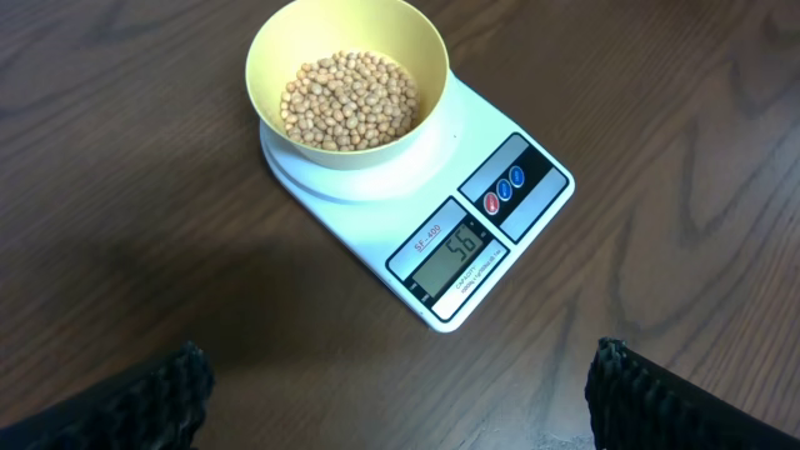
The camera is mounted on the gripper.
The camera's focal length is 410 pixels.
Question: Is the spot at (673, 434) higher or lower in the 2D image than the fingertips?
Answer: The spot at (673, 434) is lower in the 2D image.

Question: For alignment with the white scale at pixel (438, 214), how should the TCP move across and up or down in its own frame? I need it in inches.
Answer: The gripper should go 0.9 in to the right and 1.6 in down.

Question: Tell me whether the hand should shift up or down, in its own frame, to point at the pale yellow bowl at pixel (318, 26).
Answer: Shift up.

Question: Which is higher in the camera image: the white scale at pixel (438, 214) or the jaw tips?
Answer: The white scale at pixel (438, 214) is higher in the camera image.

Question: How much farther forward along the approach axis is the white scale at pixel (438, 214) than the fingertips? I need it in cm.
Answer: About 17.9 cm, forward only.

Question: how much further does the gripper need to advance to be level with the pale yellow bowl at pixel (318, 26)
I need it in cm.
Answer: About 23.1 cm, forward only.

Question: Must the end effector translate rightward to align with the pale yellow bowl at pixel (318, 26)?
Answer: No.

